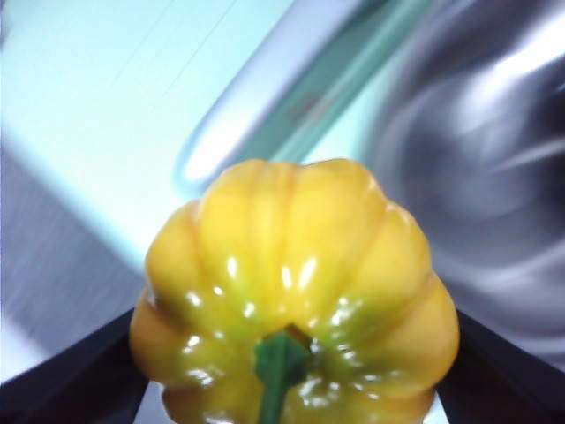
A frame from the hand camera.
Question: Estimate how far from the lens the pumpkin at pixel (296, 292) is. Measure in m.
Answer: 0.081

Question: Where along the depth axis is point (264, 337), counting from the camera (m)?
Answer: 0.083

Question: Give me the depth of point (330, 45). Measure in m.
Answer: 0.163

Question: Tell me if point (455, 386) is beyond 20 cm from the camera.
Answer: No

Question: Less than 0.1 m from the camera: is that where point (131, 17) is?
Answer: No

